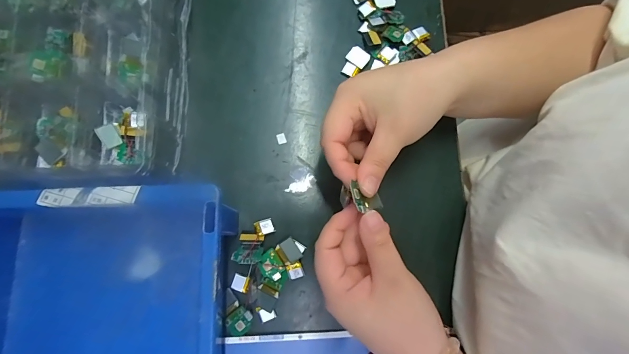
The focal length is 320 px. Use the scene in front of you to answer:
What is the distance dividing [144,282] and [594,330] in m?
0.309

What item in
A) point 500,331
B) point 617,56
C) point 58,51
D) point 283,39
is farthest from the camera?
point 283,39

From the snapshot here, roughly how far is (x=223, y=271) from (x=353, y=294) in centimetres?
12.7

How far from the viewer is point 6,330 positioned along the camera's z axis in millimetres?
270

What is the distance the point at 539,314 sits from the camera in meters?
0.185

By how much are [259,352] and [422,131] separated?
0.752 ft

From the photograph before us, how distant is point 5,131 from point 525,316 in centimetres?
41.0

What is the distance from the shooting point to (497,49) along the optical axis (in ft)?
0.838

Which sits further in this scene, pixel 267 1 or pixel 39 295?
pixel 267 1

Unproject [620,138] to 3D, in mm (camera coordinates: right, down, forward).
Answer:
(176, -22, 182)

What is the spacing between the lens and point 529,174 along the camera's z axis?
0.228 m

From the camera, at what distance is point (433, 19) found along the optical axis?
14.03 inches

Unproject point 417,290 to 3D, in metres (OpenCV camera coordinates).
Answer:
(0.073, 0.081, 0.226)

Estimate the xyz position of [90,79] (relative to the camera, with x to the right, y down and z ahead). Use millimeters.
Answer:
(-192, -84, 272)

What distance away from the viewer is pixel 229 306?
279 millimetres

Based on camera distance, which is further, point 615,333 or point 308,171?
point 308,171

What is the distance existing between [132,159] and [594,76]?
36.3cm

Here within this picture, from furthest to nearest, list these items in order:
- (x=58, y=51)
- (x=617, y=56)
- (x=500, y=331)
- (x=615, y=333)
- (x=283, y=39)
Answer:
(x=283, y=39), (x=58, y=51), (x=617, y=56), (x=500, y=331), (x=615, y=333)

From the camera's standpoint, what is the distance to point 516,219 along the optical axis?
0.219 metres

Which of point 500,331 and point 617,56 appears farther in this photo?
point 617,56

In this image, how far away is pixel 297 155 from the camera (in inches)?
12.41

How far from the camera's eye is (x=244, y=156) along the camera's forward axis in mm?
311

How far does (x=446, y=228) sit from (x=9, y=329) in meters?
0.403
